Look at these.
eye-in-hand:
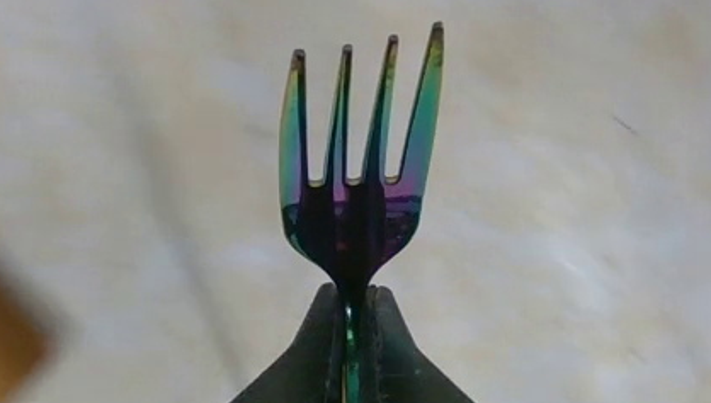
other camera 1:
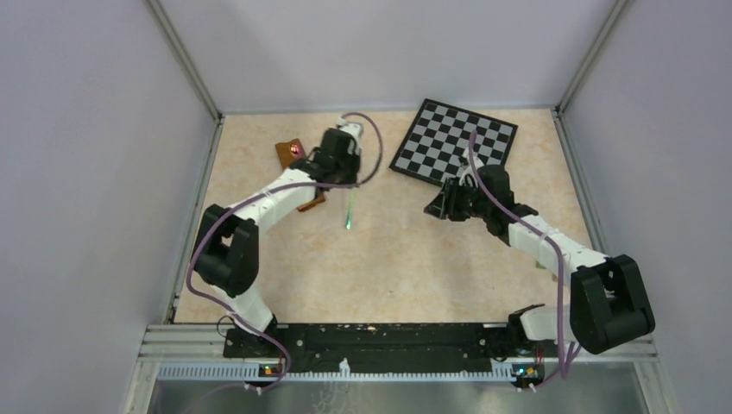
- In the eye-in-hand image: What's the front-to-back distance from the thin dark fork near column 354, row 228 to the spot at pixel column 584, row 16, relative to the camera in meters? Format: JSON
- {"estimate_m": 0.130}
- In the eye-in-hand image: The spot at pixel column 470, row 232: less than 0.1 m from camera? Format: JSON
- {"estimate": false}
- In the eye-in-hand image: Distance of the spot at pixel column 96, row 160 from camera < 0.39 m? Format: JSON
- {"estimate": true}
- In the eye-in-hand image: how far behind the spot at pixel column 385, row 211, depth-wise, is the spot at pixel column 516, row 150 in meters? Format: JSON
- {"estimate_m": 0.130}
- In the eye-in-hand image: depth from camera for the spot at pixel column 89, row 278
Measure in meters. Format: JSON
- {"estimate_m": 0.248}
